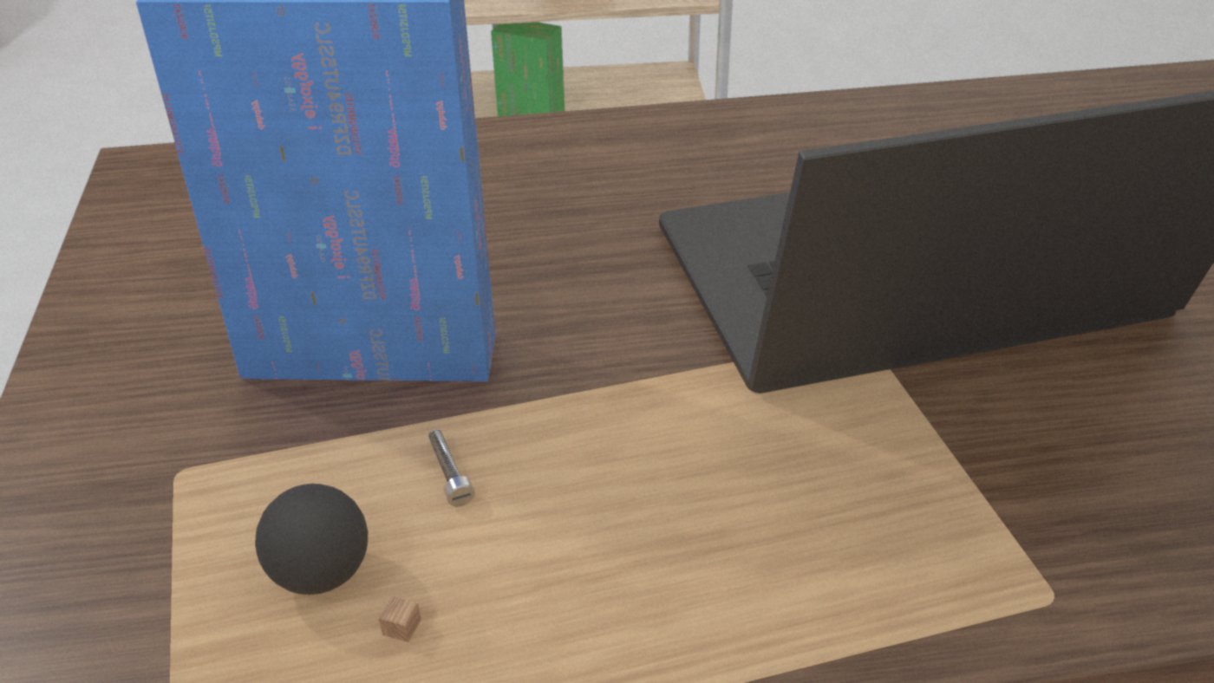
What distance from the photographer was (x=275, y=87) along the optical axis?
0.723 metres

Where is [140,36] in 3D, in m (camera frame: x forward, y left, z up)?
(2.834, 1.140, 0.744)

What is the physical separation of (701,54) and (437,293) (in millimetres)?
2028

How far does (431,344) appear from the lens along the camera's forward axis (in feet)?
2.783

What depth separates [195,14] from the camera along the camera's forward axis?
69.5 centimetres

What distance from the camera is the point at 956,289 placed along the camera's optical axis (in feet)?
2.671

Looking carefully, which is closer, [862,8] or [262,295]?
[262,295]

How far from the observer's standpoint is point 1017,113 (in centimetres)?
118.8

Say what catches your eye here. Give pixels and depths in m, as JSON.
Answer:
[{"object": "ball", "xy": [311, 539], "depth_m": 0.673}, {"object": "bolt", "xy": [456, 483], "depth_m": 0.761}]

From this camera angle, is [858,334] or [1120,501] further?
[858,334]

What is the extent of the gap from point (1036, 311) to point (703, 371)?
0.822ft

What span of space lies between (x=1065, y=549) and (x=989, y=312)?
191 millimetres

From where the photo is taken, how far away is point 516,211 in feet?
3.460

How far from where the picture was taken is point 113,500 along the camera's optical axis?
0.779 meters

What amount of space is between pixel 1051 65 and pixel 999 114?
162.7cm

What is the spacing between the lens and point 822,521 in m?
0.755

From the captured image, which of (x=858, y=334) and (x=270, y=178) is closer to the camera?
(x=270, y=178)

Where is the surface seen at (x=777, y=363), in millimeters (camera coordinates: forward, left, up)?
(829, -122, -16)
